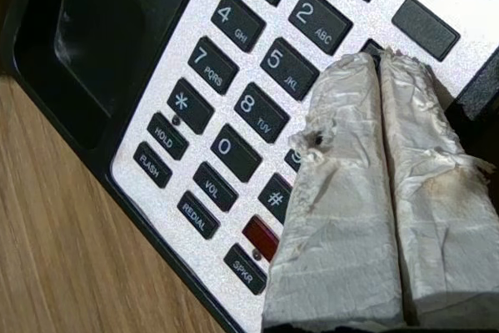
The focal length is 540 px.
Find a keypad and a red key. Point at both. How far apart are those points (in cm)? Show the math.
Keypad: at (321, 23), depth ≈ 13.2 cm
Red key: at (258, 234), depth ≈ 15.1 cm
Gap across the image ≈ 5.9 cm
Depth gap = 15.1 − 13.2 = 1.9 cm
Distance = √(gap across the image² + depth gap²) = √(5.9² + 1.9²) = 6.2 cm
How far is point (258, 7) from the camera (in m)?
0.14
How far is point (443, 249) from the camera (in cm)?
7.8
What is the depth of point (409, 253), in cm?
7.8
